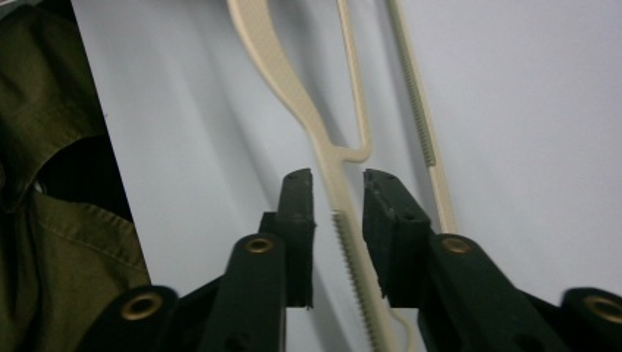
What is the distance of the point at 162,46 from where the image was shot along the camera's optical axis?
22.6cm

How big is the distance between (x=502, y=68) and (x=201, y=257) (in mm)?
226

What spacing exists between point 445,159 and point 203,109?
0.158 meters

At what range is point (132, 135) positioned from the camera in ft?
0.682

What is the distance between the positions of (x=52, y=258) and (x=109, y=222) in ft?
0.138

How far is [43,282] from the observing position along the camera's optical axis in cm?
22.2

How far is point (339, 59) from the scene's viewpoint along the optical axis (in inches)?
8.53

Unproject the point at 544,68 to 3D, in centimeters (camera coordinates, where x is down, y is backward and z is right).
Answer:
(-7.1, -20.9, 15.5)

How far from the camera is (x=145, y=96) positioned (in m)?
0.216

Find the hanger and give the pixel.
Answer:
(338, 176)

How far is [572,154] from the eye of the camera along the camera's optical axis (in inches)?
7.53

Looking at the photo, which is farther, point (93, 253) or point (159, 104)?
point (93, 253)

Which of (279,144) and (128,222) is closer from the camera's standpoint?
(279,144)

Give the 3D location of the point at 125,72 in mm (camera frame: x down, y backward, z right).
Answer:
(-72, -222, -129)

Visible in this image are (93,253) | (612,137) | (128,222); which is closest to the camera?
(612,137)

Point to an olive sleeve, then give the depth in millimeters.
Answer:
(50, 191), 240 millimeters

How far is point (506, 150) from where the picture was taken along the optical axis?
194 mm

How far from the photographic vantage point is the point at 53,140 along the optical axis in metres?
0.238

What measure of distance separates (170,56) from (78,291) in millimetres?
179
